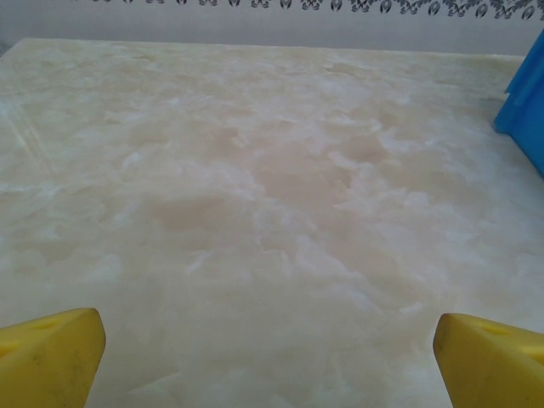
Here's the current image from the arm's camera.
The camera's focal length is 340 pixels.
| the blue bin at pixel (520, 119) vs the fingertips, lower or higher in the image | Higher. |
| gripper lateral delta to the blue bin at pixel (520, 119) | Right by 21 cm. |
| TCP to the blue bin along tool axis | 22 cm. |
